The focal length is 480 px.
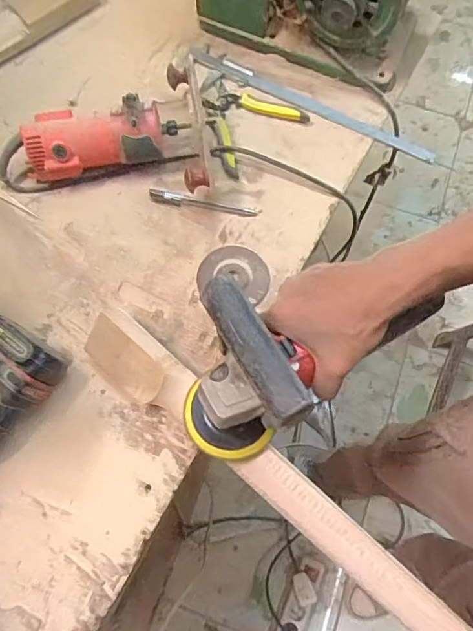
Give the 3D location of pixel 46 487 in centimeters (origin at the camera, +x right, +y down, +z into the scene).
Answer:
(-20.5, 18.6, 51.7)

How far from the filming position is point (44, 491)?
51.6 centimetres

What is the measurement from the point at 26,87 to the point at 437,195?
3.860 ft

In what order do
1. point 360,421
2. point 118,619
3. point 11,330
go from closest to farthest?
point 11,330
point 118,619
point 360,421

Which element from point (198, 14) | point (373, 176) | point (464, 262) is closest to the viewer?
point (464, 262)

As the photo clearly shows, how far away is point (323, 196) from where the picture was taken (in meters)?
0.64

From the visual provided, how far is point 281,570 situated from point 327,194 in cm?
86.2

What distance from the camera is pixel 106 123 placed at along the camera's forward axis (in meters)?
0.59

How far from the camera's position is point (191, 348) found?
0.57 m

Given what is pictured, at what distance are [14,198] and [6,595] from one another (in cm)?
46.7

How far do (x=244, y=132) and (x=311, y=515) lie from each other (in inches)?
19.50

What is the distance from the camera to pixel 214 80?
2.267 feet

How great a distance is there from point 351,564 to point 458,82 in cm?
163.0

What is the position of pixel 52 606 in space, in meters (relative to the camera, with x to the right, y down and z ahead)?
(-0.185, 0.291, 0.478)

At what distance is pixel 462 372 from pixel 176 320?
3.179 feet

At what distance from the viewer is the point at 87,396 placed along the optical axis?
548 millimetres

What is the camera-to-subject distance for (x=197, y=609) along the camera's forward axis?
3.570ft

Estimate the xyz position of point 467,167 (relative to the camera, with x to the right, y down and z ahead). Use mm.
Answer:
(713, -456, 1472)

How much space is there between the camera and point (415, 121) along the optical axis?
150.3cm

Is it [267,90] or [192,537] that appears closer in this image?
[267,90]

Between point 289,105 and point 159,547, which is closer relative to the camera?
point 289,105

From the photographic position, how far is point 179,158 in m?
0.64

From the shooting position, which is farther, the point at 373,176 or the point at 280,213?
the point at 373,176
